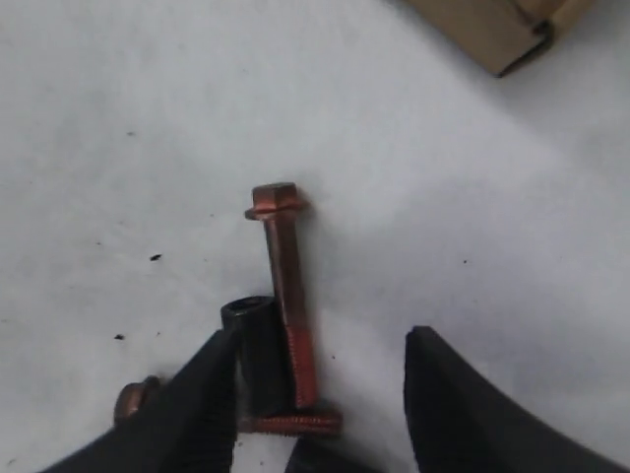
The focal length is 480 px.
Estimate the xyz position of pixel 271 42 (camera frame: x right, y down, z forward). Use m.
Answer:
(-0.015, -0.058, 0.163)

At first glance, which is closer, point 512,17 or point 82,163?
point 512,17

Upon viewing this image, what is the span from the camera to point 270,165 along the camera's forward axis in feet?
0.552

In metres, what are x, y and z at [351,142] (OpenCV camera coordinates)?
(0.012, -0.025, 0.163)

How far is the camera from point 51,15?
173mm

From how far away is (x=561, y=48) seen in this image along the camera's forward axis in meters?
0.151

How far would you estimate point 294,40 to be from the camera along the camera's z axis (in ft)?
0.532

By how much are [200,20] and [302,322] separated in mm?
109

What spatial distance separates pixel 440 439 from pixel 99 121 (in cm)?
15.2

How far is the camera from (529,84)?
0.505 feet

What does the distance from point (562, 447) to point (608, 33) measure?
0.134 meters

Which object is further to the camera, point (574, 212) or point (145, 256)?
point (145, 256)

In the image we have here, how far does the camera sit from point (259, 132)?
167 mm

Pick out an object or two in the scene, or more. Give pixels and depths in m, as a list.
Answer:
- black sleeve [254, 344]: 0.156 m
- copper bolt [281, 286]: 0.159 m

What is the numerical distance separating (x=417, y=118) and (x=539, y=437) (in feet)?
0.367

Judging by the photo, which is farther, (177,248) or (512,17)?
(177,248)

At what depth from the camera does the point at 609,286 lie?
15.8 centimetres

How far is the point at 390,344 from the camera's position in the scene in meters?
0.171
